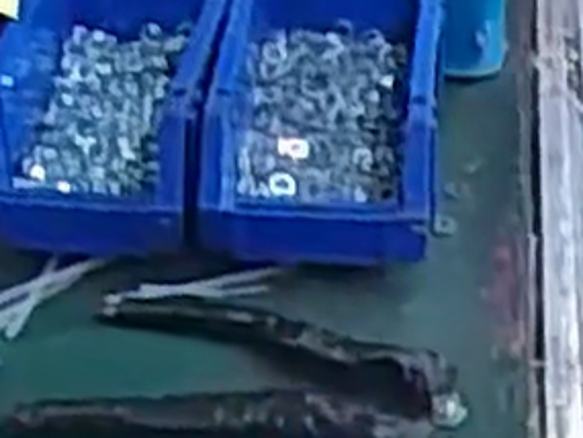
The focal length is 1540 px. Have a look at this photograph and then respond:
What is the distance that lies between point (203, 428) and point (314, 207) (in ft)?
0.407

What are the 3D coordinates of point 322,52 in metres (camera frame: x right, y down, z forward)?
(0.016, -0.084, 0.773)

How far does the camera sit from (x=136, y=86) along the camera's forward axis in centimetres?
77.6

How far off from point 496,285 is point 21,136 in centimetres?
24.5

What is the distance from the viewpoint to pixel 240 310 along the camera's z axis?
2.187ft

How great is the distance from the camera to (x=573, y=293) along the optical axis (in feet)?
2.335

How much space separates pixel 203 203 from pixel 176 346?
0.063 meters

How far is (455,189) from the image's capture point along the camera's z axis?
73.6 centimetres

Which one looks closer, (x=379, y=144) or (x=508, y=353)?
(x=508, y=353)

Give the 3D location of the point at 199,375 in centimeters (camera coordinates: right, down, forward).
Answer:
(-3.8, 6.4, 63.6)

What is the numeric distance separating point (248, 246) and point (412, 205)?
0.078 metres

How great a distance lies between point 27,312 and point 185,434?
4.40 inches

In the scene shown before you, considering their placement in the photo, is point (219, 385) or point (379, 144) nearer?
point (219, 385)

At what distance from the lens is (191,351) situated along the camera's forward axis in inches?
25.67

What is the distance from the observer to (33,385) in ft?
2.095

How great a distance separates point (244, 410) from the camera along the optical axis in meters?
0.614

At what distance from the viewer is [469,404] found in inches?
24.49

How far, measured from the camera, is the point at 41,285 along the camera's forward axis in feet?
2.254

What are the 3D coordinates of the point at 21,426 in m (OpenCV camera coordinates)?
(-0.107, 0.082, 0.618)

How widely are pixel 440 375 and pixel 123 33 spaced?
0.280 meters
